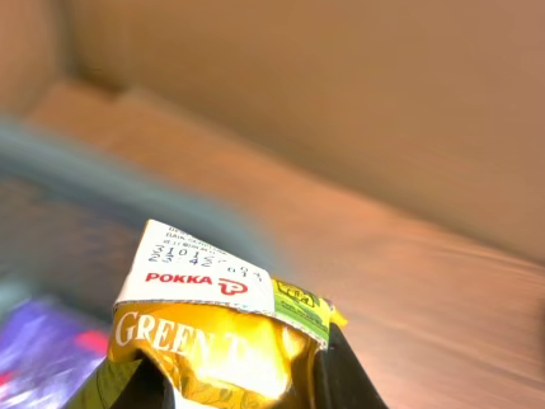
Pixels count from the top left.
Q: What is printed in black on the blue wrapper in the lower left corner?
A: The wrapper there is purple, and too blurry to read.
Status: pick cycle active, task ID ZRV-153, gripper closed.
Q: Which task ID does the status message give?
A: ZRV-153
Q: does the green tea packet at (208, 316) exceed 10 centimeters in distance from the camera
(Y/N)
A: N
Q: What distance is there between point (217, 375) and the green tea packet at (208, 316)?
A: around 1.0 centimeters
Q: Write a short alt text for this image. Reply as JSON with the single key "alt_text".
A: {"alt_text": "A gripper holding a crinkled Pokka packet above a blurry wooden surface"}
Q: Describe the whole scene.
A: A dark gripper holds a shiny, crinkled yellow packet with a white band at the bottom of the view. Behind it, out of focus, are a grey-rimmed container with a purple wrapped item in it, a brown wood-like surface and a plain tan backdrop.
